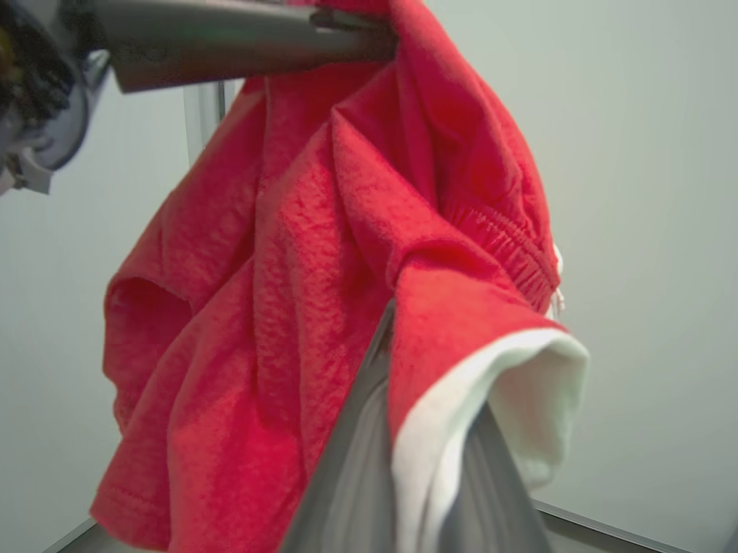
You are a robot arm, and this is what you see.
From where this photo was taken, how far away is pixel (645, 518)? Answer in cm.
55.8 centimeters
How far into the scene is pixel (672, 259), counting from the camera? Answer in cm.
46.3 centimeters
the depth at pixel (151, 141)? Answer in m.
0.567 meters
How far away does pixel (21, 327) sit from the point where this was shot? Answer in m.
0.473 meters
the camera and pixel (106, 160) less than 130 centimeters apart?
yes
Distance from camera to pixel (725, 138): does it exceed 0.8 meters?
no
